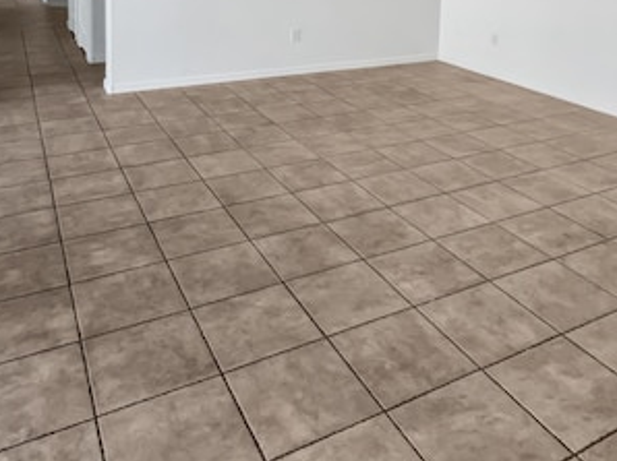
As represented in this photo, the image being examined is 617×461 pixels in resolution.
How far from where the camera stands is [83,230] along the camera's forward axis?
12.7 feet

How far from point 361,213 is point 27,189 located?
1.80 meters

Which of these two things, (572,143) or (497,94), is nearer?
(572,143)

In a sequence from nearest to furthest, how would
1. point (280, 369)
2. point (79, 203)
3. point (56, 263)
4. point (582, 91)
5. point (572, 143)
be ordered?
point (280, 369) → point (56, 263) → point (79, 203) → point (572, 143) → point (582, 91)

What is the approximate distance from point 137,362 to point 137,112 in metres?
3.70

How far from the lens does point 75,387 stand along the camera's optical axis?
8.51 feet

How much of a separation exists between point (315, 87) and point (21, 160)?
2.81m

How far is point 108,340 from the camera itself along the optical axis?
9.46 feet

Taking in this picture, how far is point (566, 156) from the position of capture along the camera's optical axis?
16.4ft

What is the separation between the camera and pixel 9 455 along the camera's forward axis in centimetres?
228

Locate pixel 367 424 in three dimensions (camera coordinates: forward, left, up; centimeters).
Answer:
(233, -18, -57)

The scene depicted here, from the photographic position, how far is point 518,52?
6924mm

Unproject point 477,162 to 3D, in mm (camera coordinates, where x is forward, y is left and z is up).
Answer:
(4885, -1063, 430)

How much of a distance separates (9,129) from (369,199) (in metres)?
2.75

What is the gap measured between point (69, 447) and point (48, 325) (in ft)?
2.59

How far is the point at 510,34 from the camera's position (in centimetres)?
701

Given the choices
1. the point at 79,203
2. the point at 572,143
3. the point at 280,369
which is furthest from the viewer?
the point at 572,143

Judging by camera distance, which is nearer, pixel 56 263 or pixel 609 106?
pixel 56 263

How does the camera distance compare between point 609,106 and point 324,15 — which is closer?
point 609,106

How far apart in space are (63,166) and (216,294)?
2044 mm

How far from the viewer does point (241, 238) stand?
12.3ft

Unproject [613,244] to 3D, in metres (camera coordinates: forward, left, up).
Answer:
(3.58, -1.44, -0.07)

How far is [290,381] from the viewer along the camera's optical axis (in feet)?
8.47
